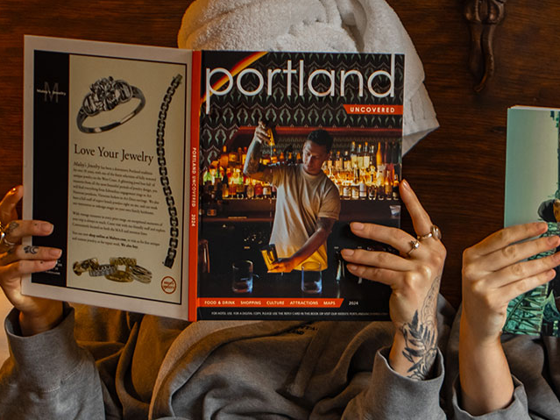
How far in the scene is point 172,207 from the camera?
132 centimetres

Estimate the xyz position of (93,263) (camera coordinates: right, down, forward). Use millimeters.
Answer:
(-252, 73, 1362)

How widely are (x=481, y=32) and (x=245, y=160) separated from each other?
2.25 ft

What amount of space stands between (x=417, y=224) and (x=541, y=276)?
18 centimetres

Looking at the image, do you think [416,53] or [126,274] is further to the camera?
[416,53]

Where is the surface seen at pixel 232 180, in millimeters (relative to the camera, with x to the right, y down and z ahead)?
(-61, -41, 1299)

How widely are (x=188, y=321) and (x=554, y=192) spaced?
0.60 metres

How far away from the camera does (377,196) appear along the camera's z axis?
1257 mm

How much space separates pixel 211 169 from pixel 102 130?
16 cm

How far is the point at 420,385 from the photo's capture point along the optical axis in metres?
1.26

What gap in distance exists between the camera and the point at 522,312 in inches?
50.0

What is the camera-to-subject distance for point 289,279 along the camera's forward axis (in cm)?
129

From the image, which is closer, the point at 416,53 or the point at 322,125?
the point at 322,125

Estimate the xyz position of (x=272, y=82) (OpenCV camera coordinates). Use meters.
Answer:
(-0.01, -0.17, 1.28)

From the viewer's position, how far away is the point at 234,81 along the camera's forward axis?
1286 mm

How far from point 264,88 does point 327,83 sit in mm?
85

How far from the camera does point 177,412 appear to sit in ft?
4.88

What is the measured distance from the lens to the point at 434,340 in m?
1.28

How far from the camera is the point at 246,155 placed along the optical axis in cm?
129

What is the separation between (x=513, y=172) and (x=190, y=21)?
599 mm

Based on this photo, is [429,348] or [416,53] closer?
[429,348]
